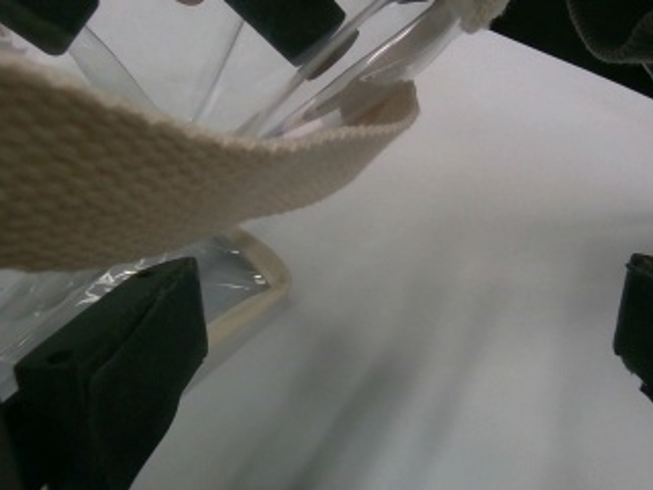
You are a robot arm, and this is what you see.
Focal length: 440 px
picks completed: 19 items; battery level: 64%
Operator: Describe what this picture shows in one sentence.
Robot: A close-up view from a gripper with dark fingers shows a woven cream strap and a clear plastic item with cream edging on a white surface.
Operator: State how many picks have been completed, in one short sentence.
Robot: 19 items have been picked.
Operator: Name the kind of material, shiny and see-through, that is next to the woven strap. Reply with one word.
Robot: Plastic
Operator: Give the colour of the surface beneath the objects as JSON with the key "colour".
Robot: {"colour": "white"}
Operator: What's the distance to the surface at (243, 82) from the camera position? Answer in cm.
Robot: 33.0 cm
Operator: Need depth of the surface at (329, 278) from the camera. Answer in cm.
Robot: 20.5 cm
